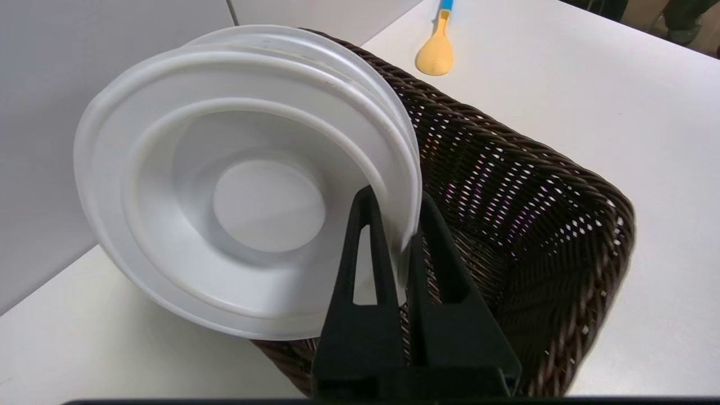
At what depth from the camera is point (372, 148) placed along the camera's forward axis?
0.109 m

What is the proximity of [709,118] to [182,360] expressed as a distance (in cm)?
58.2

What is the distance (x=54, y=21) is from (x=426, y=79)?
34.3 centimetres

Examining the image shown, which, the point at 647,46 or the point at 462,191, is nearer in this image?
the point at 462,191

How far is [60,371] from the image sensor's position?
0.276 metres

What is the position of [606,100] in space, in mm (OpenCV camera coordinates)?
(285, -113, 410)

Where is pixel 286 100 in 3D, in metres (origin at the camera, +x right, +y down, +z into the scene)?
(-0.022, -0.031, 0.113)

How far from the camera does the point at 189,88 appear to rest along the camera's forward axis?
101mm

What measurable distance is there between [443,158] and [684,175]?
265 millimetres

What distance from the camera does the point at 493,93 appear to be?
1.369 feet

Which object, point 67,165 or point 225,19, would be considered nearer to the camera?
point 67,165

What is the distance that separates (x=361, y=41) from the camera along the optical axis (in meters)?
0.485

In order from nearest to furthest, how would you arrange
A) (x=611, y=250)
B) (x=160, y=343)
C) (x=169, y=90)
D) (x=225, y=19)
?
(x=169, y=90) < (x=611, y=250) < (x=160, y=343) < (x=225, y=19)

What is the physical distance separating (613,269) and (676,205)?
22.0cm

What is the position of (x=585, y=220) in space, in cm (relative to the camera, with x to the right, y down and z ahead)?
(15.2, 1.4, 23.9)

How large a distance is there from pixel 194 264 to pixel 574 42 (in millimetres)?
518

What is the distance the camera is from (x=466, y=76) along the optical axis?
1.417 feet

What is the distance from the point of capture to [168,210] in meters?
0.141

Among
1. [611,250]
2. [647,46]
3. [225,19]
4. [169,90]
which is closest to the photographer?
[169,90]

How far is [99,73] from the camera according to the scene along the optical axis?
278 mm

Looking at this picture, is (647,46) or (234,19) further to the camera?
(647,46)

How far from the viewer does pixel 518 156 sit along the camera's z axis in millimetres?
258

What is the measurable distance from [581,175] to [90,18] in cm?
35.7
